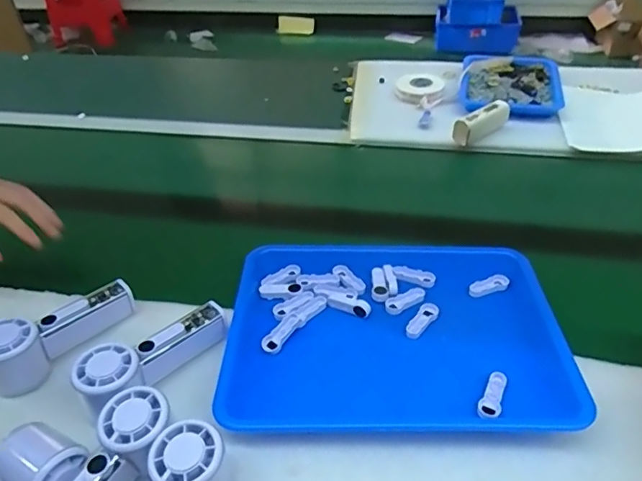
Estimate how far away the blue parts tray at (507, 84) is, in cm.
96.3
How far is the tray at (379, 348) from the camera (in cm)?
54.5
